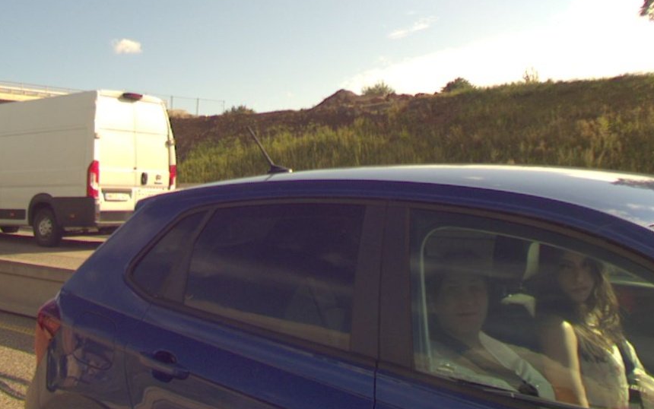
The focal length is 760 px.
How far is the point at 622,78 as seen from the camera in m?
50.1

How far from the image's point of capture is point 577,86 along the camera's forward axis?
51.0m

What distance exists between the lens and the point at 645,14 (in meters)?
66.7

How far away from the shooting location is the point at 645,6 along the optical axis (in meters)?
65.7

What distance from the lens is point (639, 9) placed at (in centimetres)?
6676

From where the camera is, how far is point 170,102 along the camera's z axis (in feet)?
37.7

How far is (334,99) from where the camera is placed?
64.1 meters

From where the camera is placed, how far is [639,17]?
220ft
